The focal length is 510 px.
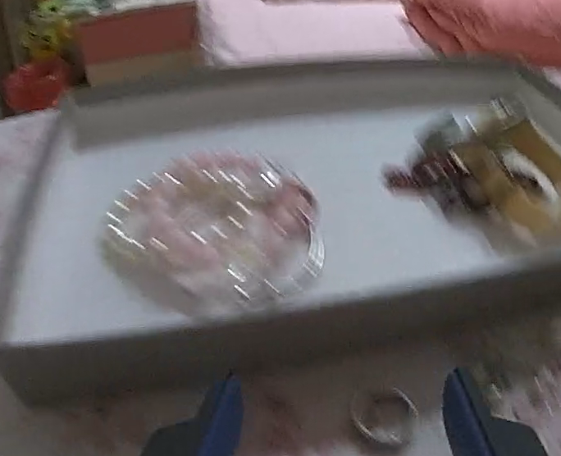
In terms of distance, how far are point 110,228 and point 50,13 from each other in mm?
1895

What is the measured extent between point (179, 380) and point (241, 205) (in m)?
0.093

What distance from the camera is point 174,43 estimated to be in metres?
1.780

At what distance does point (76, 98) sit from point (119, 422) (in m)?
0.219

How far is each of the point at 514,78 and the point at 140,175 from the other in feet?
0.911

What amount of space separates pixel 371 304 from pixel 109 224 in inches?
5.32

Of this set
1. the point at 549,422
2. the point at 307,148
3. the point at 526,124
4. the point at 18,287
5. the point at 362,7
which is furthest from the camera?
the point at 362,7

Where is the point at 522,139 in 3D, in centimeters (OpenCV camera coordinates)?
(13.5, -5.2, 25.9)

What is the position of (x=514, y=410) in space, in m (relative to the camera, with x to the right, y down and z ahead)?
(0.083, 0.065, 0.158)

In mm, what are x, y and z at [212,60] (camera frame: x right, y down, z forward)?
(-195, -459, 1326)

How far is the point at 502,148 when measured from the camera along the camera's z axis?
0.848 ft

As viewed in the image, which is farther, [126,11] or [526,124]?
[126,11]

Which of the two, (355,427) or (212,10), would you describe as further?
(212,10)

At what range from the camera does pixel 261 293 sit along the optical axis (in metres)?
0.204

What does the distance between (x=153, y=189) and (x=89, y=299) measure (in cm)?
6.0

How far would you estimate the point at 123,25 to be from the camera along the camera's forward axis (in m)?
1.704

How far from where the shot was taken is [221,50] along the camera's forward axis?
130.0cm

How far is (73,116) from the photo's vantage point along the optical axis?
301 mm

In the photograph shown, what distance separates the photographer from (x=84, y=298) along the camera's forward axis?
20.6 cm

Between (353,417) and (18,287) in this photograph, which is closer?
(353,417)

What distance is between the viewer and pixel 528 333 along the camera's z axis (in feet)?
0.604

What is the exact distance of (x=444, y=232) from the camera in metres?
0.234

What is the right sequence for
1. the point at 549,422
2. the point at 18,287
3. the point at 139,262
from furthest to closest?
the point at 139,262 > the point at 18,287 > the point at 549,422
